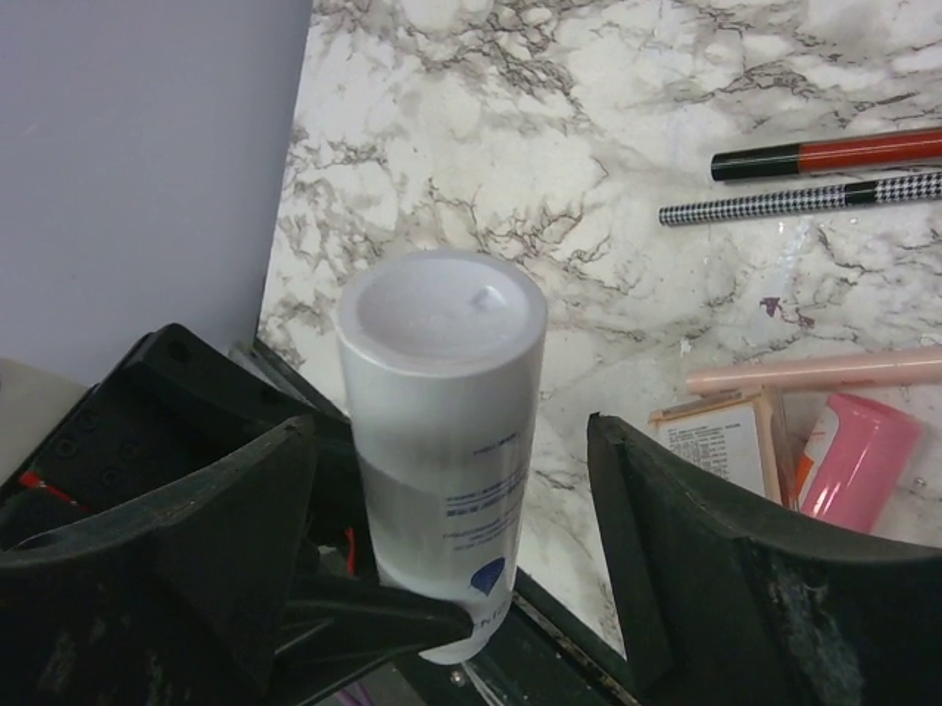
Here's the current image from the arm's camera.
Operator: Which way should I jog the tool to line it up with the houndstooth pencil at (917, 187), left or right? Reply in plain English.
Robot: To bring the tool in line with the houndstooth pencil at (917, 187), nudge it right.
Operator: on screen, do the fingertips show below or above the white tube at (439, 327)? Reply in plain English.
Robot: In the picture, the fingertips are below the white tube at (439, 327).
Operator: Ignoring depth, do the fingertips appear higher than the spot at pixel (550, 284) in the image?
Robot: No.
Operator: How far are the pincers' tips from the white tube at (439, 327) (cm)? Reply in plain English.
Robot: The separation between the fingertips and the white tube at (439, 327) measures 4.1 cm.
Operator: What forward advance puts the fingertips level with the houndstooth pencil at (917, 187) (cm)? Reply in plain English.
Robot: The remaining forward travel before the fingers are even with the houndstooth pencil at (917, 187) is 10.9 cm.
